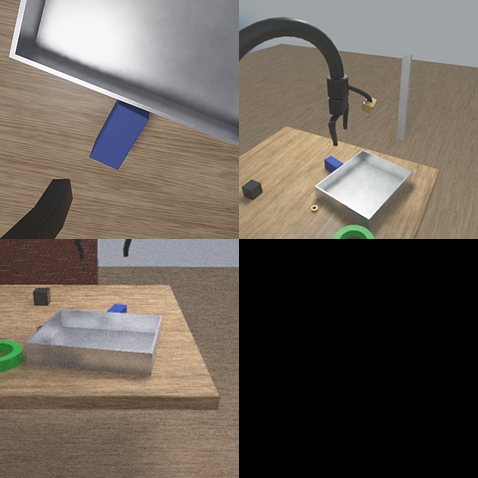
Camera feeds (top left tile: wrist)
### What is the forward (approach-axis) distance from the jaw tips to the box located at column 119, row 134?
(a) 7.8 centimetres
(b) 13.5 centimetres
(b) 13.5 centimetres

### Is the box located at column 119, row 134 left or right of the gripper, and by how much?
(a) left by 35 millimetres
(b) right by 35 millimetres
(a) left by 35 millimetres

